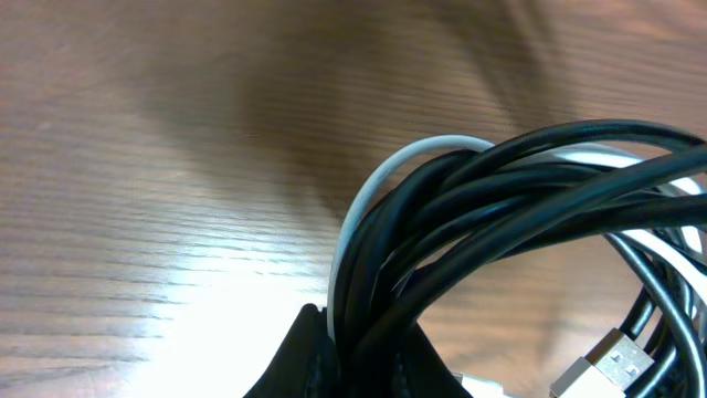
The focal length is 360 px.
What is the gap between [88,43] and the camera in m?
0.13

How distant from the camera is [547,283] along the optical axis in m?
0.20

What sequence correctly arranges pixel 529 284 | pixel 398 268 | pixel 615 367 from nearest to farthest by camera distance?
pixel 398 268 → pixel 615 367 → pixel 529 284

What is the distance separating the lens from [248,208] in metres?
0.15

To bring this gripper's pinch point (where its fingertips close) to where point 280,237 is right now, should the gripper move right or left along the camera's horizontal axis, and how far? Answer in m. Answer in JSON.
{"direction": "left", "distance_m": 0.033}

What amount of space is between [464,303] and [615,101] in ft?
0.44

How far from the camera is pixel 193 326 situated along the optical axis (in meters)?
0.16

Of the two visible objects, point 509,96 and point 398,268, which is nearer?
point 398,268

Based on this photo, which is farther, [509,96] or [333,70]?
[509,96]

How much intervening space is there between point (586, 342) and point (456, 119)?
6.24 inches

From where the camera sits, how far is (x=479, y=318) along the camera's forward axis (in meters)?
0.19

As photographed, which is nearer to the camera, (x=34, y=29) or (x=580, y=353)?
(x=34, y=29)

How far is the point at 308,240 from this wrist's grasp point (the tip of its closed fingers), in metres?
0.07

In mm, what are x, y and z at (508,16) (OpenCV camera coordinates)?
(71, -86, 166)

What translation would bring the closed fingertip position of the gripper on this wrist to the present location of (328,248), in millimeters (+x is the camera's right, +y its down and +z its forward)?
(-12, -11, 69)

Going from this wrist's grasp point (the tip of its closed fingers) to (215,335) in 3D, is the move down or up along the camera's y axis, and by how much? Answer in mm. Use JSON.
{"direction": "down", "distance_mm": 27}

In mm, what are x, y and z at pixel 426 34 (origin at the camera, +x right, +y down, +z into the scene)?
(31, -73, 159)

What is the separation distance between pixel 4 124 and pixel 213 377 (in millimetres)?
129

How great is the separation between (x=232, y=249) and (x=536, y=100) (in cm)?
16.1

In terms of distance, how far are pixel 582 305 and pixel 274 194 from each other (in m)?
0.19

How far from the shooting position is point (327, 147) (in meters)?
0.16

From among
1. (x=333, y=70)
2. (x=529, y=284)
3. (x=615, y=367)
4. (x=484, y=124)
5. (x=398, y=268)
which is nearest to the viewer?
(x=398, y=268)

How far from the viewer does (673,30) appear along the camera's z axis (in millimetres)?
189

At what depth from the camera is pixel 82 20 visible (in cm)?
12.9

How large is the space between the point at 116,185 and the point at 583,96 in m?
0.22

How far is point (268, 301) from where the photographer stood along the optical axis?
0.16 m

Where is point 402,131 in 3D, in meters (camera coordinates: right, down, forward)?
(0.021, -0.031, 0.164)
